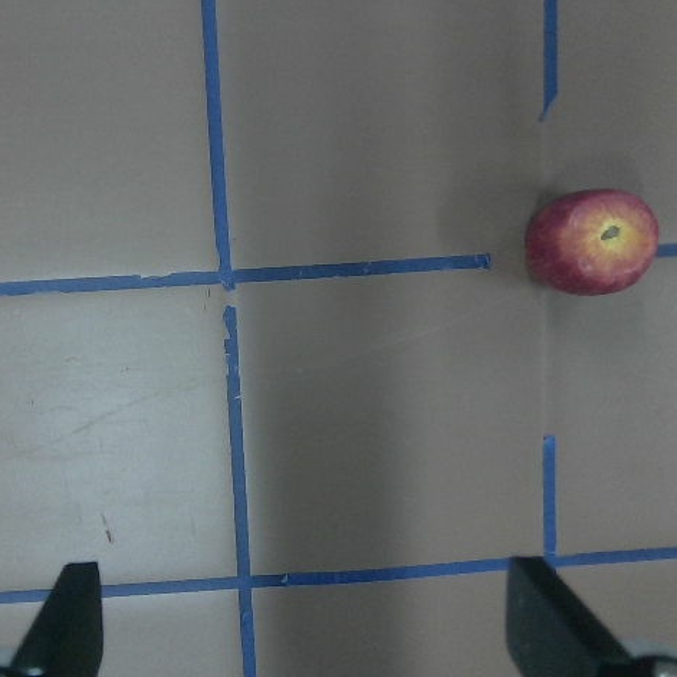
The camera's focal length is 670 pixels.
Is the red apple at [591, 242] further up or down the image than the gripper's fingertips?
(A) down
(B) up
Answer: (B) up
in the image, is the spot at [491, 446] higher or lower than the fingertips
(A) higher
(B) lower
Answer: (A) higher
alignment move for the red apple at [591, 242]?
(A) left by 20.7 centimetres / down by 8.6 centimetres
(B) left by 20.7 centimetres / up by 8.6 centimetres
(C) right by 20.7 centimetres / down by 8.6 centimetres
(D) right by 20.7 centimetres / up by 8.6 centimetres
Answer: (D) right by 20.7 centimetres / up by 8.6 centimetres
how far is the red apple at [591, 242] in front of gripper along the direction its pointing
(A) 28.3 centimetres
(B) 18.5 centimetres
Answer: (A) 28.3 centimetres
